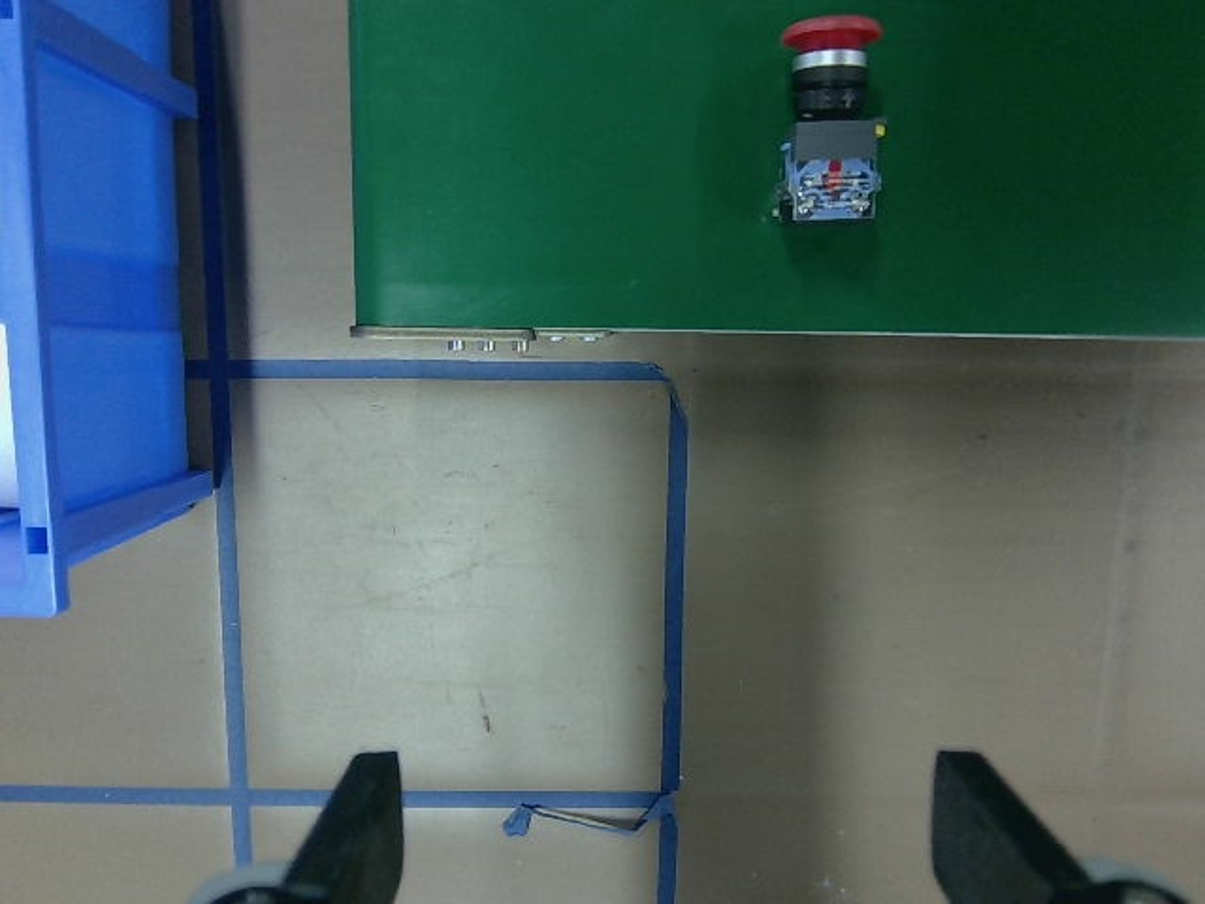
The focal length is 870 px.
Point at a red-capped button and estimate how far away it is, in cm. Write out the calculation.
Position in the image: (825, 32)
Endpoints: (781, 36), (881, 29)
Apparent size = √((881 − 781)² + (36 − 29)²) = 100 px
Physical size ≈ 3.8 cm
Distance = focal length × physical size / apparent size = 870 × 3.8 / 100 = 33.1 cm
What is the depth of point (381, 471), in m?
0.46
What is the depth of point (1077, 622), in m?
0.48
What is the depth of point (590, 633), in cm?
47.5
